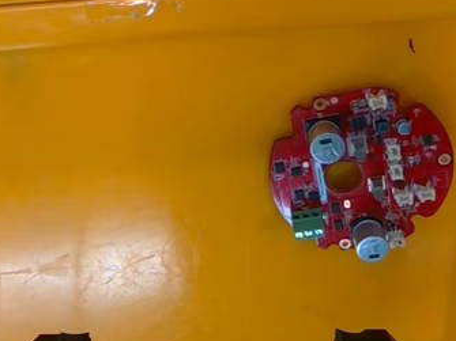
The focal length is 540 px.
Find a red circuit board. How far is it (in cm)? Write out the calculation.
Position in the image: (400, 166)
Edge pixels: (270, 167), (452, 167)
Span in pixels = 452 - 270 = 182 px
Real span ≈ 9.1 cm
Distance from the camera = focal length × real span / span in pixels = 540 × 9.1 / 182 = 27.0 cm
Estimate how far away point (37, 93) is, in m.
0.251
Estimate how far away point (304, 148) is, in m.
0.267
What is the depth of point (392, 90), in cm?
25.4
